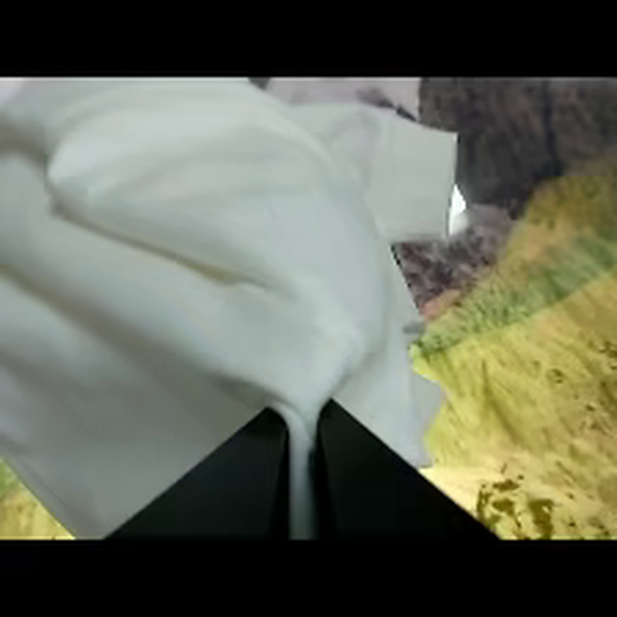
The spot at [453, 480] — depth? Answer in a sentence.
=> The camera depth at the spot at [453, 480] is 39.1 cm.
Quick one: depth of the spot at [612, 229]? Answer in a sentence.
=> The depth of the spot at [612, 229] is 44.2 cm.
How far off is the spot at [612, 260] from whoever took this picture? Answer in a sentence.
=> Seen from the camera, the spot at [612, 260] lies at a depth of 43.5 cm.
